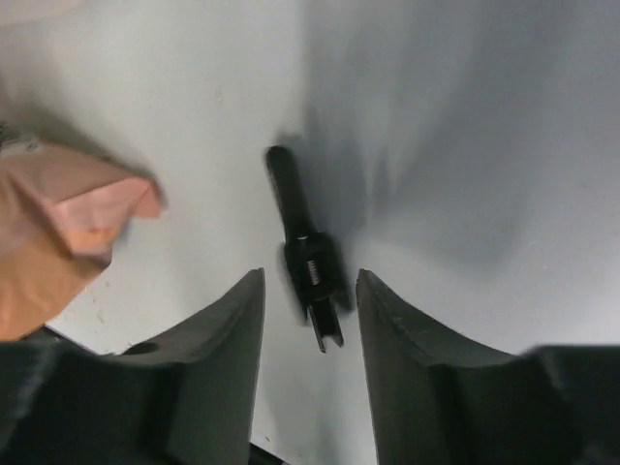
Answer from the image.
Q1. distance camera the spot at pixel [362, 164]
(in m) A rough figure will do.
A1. 0.15 m

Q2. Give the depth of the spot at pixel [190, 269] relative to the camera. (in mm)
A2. 247 mm

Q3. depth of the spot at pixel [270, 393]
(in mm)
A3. 268 mm

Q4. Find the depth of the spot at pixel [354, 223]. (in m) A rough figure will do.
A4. 0.16 m

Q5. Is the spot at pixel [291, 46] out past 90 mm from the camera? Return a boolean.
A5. True

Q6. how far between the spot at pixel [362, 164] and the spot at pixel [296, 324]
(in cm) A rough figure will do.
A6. 11 cm

